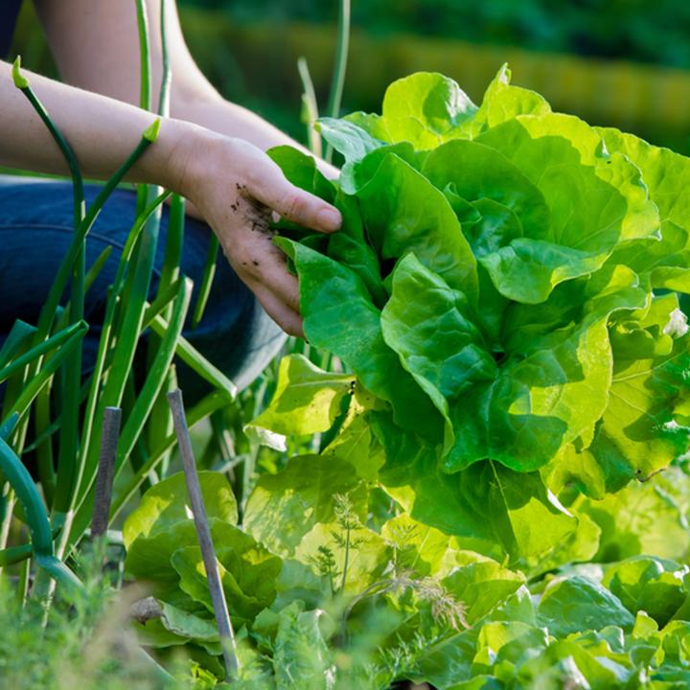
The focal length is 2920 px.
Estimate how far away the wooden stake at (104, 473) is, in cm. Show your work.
Edge pixels: (113, 407), (97, 537)
Physical span ~ 7.7 cm
Span in the image = sqrt((113 - 97)**2 + (537 - 407)**2) = 131 px
Depth = focal length * physical span / span in the image = 2920 * 7.7 / 131 = 171.6 cm
